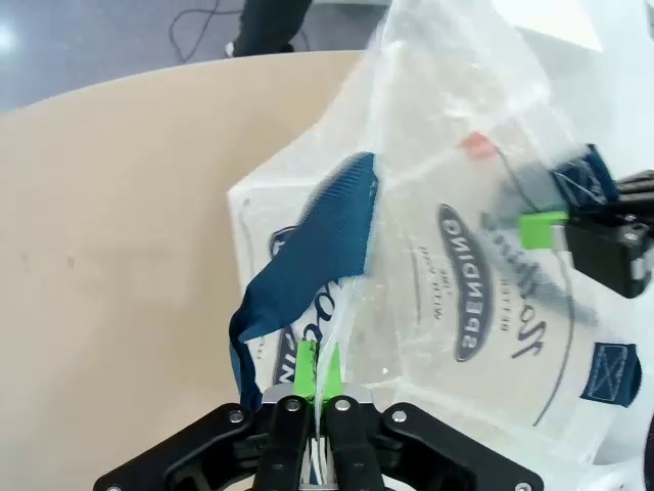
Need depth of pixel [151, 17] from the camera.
119.1 centimetres
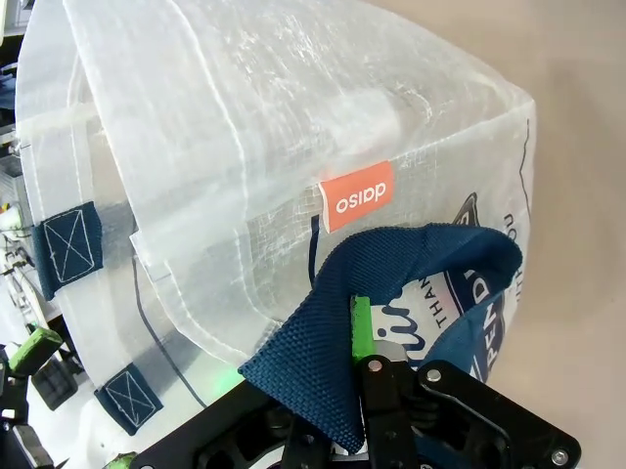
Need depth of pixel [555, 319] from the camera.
31.3 centimetres
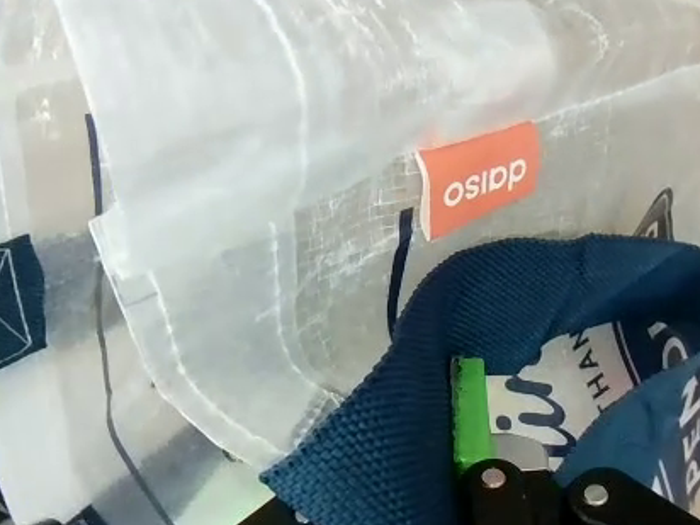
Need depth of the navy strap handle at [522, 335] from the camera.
13.3 centimetres
